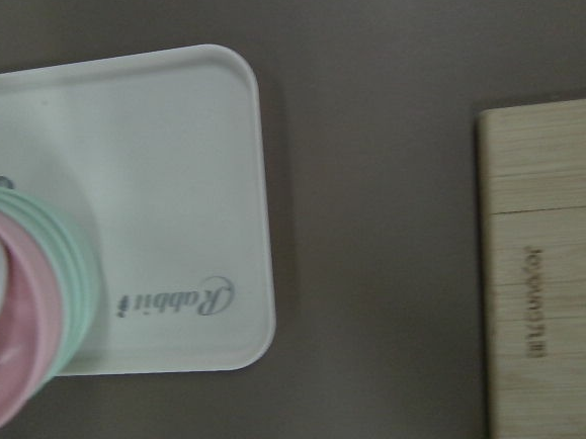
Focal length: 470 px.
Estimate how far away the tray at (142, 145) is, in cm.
33.7
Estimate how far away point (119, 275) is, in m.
0.341
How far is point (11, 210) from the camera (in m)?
0.256
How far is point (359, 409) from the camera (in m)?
0.323
